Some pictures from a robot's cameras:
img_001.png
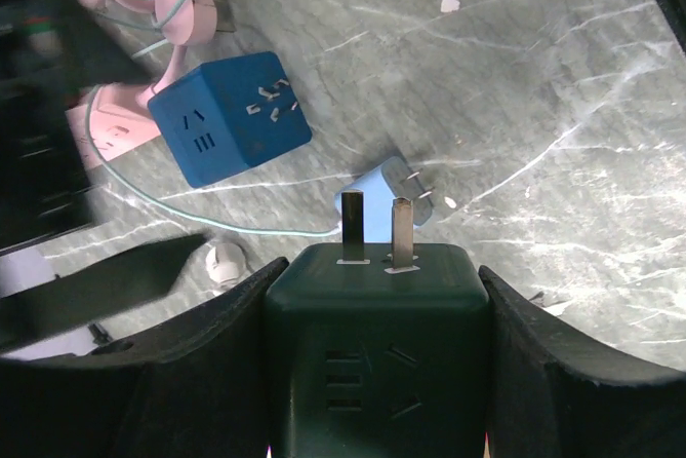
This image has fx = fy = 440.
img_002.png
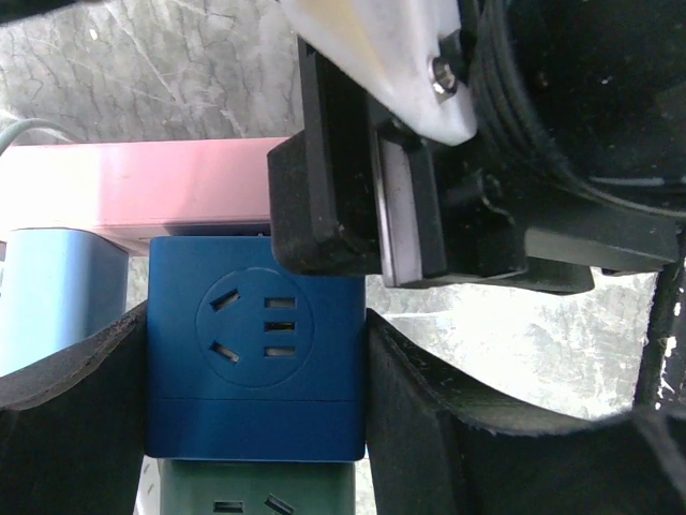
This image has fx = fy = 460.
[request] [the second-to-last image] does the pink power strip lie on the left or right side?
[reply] Left
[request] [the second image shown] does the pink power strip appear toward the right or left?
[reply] Left
